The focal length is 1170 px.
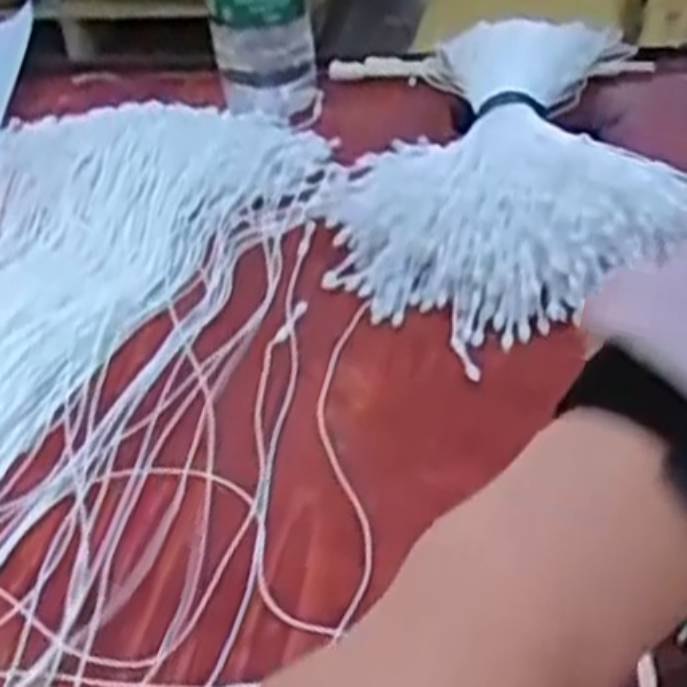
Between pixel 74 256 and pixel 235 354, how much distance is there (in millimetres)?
138

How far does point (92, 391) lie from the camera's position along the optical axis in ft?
1.866

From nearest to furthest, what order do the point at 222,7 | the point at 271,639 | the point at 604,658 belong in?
the point at 604,658, the point at 271,639, the point at 222,7

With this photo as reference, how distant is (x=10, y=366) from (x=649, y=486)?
386 millimetres

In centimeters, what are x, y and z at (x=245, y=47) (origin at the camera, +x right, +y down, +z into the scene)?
(-6.5, -19.9, 79.3)

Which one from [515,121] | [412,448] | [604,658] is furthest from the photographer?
[515,121]

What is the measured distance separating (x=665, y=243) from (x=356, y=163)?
20.5 centimetres

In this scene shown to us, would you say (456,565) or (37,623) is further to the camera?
(37,623)

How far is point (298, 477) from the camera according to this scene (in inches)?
19.98

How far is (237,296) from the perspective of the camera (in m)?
0.618

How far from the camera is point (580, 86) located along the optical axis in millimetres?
712

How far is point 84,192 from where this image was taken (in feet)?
2.273

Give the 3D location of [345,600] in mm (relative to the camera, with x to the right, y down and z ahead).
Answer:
(1, 99, 448)

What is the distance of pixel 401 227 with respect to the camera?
0.613 m

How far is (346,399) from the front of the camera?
1.795ft

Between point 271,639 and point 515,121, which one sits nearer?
point 271,639

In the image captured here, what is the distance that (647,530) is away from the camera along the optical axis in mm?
285

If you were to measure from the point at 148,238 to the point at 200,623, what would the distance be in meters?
0.269

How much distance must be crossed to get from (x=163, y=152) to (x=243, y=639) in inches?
14.37

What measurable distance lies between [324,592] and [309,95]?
436 mm

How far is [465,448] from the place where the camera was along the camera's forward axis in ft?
1.658

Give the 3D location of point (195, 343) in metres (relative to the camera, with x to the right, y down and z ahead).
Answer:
(-0.073, 0.000, 0.590)

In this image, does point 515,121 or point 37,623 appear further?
point 515,121
